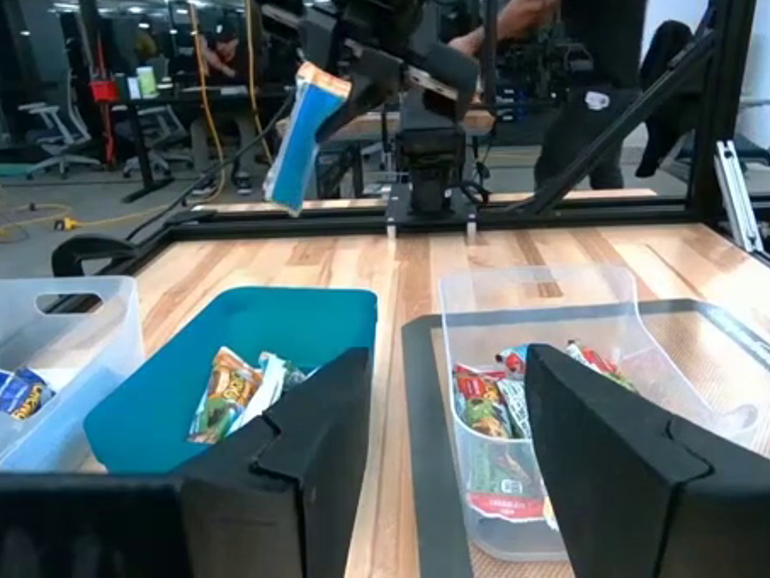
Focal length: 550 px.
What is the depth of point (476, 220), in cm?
75.1
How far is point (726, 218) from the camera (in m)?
0.722
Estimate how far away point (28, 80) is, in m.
3.789
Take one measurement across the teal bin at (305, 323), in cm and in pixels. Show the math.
Physical span ≈ 20.3 cm
Edge pixels: (90, 443), (352, 291)
Span in pixels = sqrt((352 - 90)^2 + (443 - 291)^2) = 303 px
